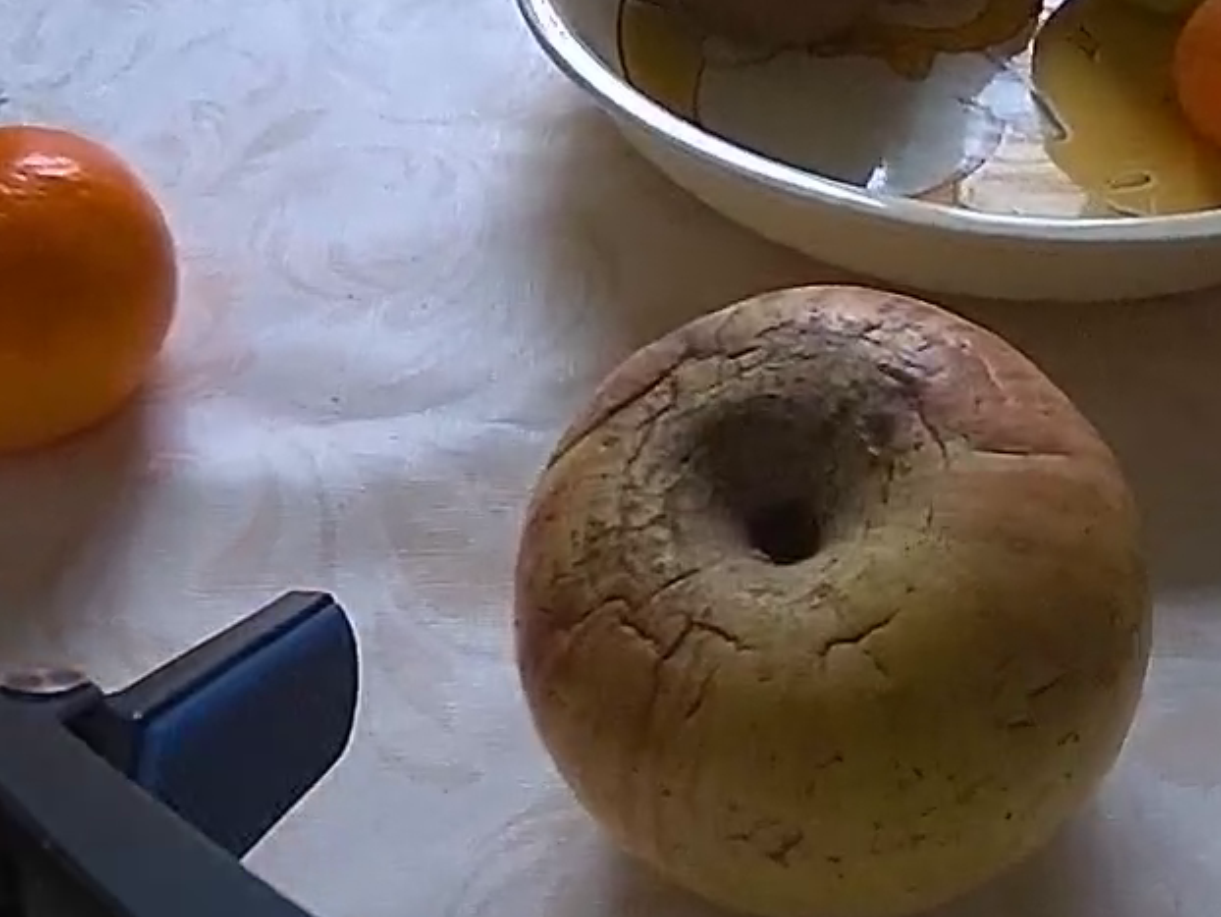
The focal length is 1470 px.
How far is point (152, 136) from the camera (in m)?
0.281
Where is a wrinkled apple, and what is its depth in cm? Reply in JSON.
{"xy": [831, 601], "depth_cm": 13.7}
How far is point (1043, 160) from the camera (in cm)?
26.7
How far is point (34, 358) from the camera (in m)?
0.202
